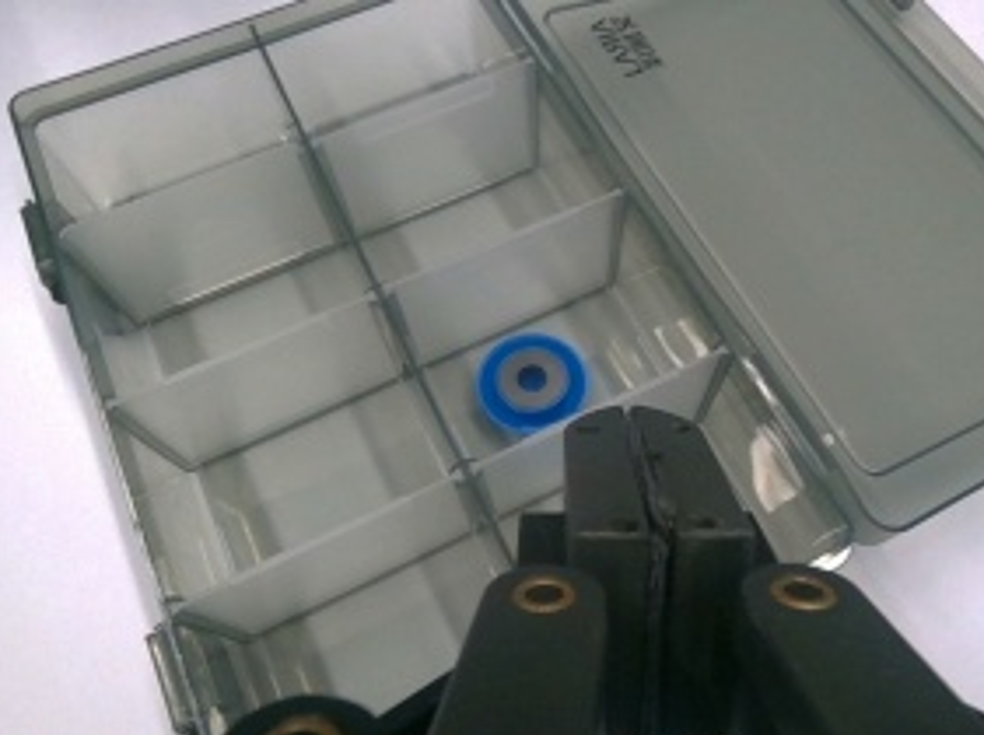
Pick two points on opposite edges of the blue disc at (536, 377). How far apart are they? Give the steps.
Physical size ~ 2.9 cm
Opposite edges: (480, 402), (580, 359)
Size in pixels = sqrt((580 - 480)**2 + (402 - 359)**2) = 109 px
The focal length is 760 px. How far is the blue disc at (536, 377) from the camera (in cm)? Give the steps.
Depth = focal length * physical size / size in pixels = 760 * 2.9 / 109 = 20.2 cm
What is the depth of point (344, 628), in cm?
18.3
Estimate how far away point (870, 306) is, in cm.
22.0
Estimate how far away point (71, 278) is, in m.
0.178
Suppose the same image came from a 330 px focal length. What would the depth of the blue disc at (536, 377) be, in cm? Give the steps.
Depth = focal length * physical size / size in pixels = 330 * 2.9 / 109 = 8.8 cm
